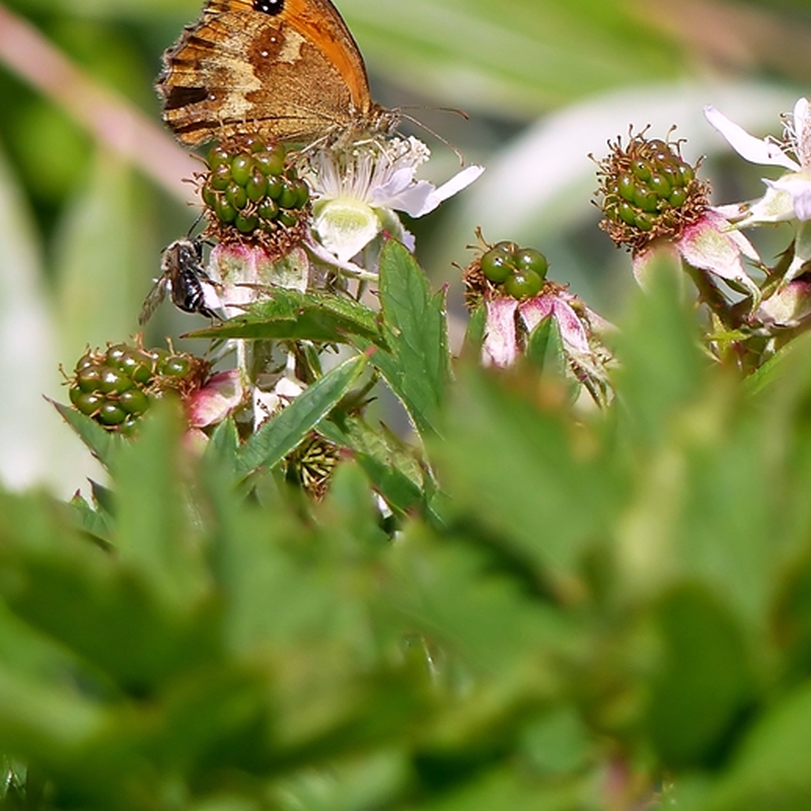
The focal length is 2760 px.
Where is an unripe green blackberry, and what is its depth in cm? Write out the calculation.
Pixel: (132, 381)
Endpoints: (69, 395), (209, 367)
Apparent span = sqrt((209 - 69)^2 + (395 - 367)^2) = 143 px
Physical span ≈ 1.5 cm
Depth = focal length * physical span / apparent span = 2760 * 1.5 / 143 = 29.0 cm
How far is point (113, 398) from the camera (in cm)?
28.8
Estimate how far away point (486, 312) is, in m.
0.28
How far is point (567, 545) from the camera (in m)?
0.23
